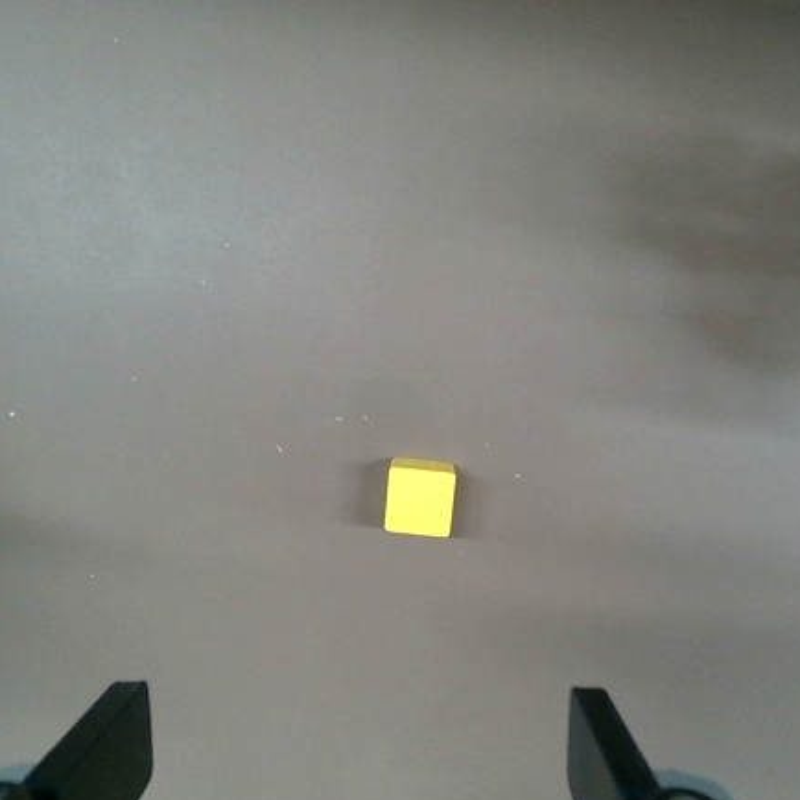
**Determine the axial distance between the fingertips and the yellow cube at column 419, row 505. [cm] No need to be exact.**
37

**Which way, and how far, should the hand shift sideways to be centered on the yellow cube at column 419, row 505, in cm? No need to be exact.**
right by 2

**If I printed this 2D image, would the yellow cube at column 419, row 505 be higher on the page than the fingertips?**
yes

